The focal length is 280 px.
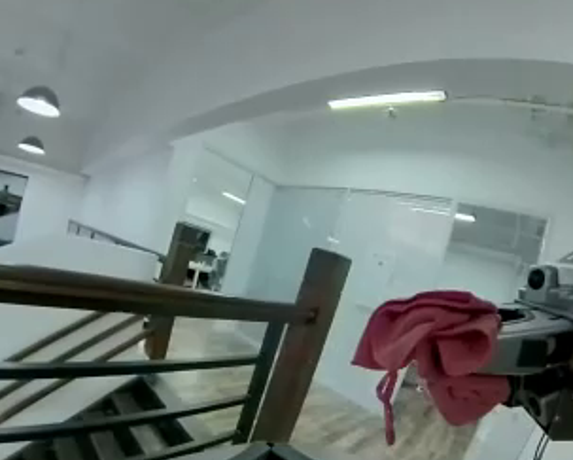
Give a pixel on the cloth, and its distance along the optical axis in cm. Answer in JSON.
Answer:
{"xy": [434, 351], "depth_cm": 16.5}

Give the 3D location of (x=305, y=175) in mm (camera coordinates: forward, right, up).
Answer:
(4420, 285, 832)

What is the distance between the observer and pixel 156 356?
214.3 cm

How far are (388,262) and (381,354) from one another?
324.5 centimetres

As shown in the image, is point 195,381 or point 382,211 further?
point 382,211

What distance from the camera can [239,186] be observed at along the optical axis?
4.351 meters

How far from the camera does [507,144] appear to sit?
2.746 meters

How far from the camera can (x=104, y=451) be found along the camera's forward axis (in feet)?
4.145

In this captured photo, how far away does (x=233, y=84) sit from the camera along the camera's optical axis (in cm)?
232.5

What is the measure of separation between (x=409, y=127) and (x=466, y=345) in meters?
3.913

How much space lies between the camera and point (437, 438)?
225.7cm

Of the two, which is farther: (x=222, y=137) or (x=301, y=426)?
(x=222, y=137)

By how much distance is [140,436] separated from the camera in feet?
4.667

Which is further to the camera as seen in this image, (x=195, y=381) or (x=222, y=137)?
(x=222, y=137)

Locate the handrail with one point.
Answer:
(0, 277)

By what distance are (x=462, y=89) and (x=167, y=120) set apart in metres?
2.790

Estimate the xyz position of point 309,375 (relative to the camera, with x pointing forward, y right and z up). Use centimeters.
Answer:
(121.1, 11.3, -67.3)

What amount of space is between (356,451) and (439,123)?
11.766ft

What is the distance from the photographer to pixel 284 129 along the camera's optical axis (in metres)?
4.559
